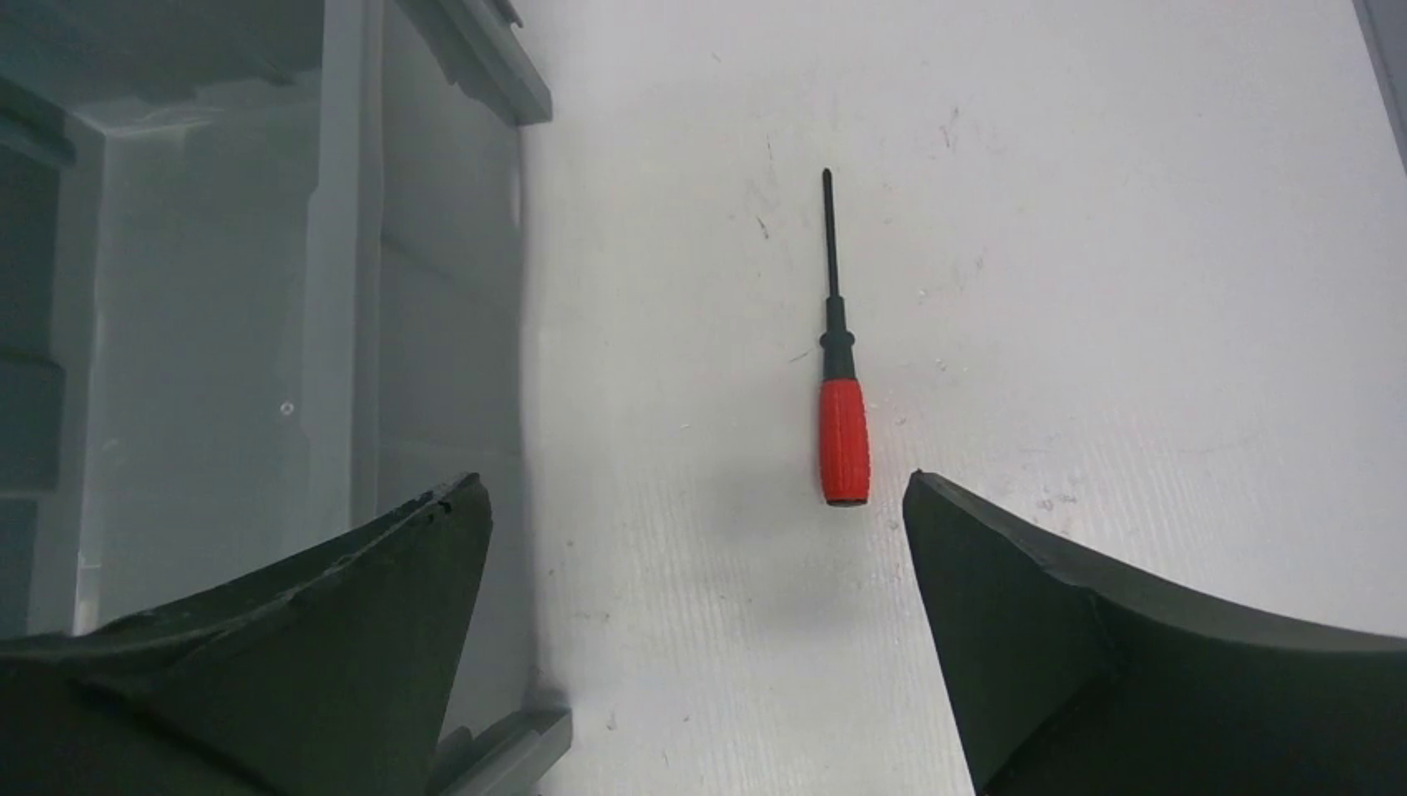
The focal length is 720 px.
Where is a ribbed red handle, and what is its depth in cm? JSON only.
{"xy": [842, 402], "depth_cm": 32.2}
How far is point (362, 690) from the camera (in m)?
0.09
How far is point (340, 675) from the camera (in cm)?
8.8
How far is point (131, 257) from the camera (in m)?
0.40
